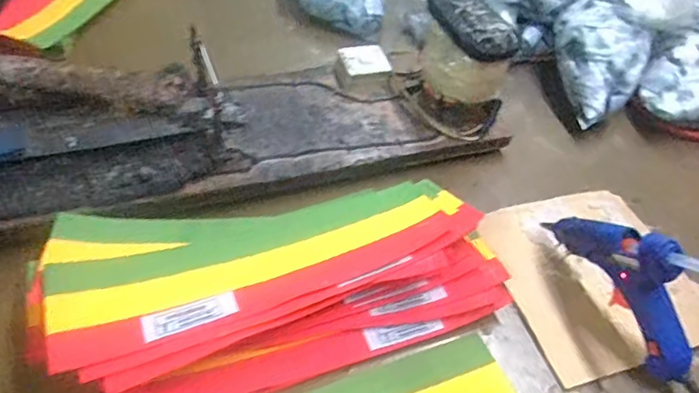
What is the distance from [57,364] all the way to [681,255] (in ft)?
1.28

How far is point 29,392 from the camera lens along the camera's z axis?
356 mm

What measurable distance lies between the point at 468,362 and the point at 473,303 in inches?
1.69

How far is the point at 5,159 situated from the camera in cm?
40.6

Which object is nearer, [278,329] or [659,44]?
[278,329]

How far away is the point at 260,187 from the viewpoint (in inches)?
17.81

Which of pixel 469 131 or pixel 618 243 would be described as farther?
pixel 469 131

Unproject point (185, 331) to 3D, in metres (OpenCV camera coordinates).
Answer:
(-0.105, 0.087, 0.341)

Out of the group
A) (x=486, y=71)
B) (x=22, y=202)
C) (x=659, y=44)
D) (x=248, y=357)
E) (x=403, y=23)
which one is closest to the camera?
(x=248, y=357)

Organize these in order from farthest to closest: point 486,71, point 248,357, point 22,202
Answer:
point 486,71 → point 22,202 → point 248,357

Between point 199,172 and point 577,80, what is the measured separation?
0.41 meters

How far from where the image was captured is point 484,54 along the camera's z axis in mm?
448

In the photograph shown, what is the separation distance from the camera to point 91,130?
0.44 meters

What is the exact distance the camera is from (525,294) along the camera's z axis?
1.378 ft

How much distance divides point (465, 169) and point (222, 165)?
0.23 m

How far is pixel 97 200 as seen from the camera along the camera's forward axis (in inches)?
16.42

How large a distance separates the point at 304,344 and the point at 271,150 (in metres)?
0.18

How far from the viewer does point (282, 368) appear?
0.37 m

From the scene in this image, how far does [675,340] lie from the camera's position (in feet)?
1.20

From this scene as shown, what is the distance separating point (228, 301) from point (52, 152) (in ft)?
0.65

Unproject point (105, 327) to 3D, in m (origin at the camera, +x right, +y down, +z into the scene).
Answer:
(-0.153, 0.082, 0.333)

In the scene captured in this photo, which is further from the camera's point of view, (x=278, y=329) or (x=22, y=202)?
(x=22, y=202)

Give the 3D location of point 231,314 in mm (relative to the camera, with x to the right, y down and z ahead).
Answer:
(-78, 78, 353)
